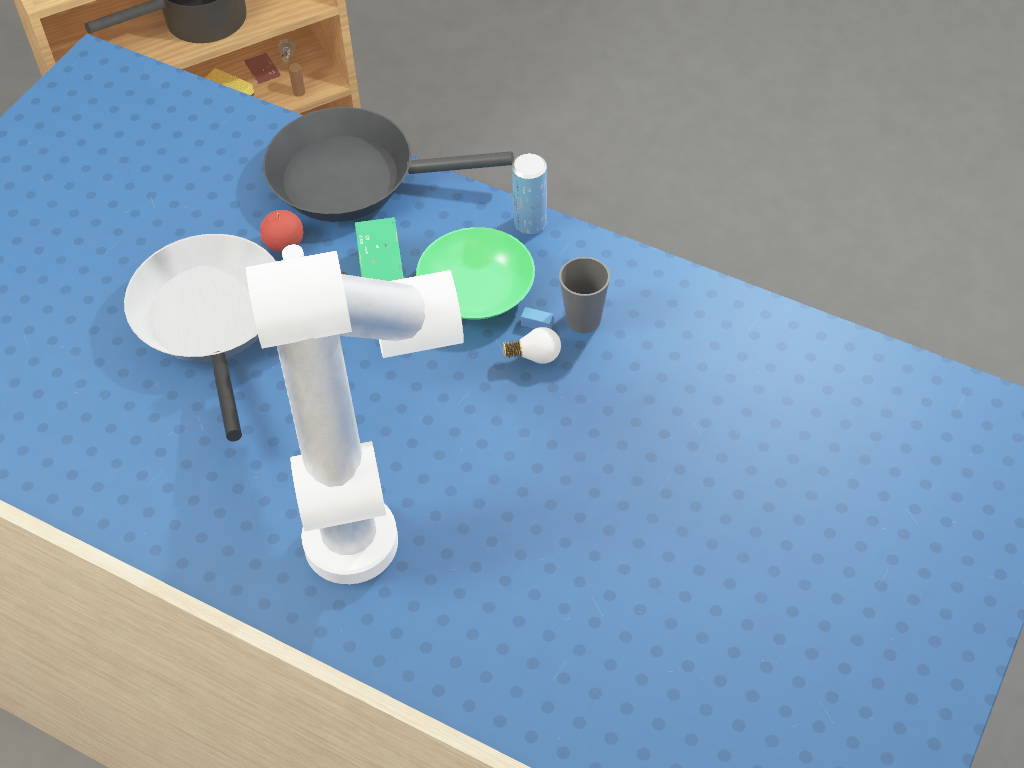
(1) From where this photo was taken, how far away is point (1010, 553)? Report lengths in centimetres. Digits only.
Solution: 200
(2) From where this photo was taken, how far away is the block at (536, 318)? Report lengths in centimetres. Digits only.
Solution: 223
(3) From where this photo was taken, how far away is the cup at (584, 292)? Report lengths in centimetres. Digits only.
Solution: 225
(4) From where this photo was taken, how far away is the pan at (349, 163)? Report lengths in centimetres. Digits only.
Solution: 246
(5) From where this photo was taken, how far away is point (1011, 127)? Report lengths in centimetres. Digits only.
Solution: 376
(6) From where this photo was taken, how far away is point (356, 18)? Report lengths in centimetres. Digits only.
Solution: 407
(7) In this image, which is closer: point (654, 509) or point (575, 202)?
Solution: point (654, 509)
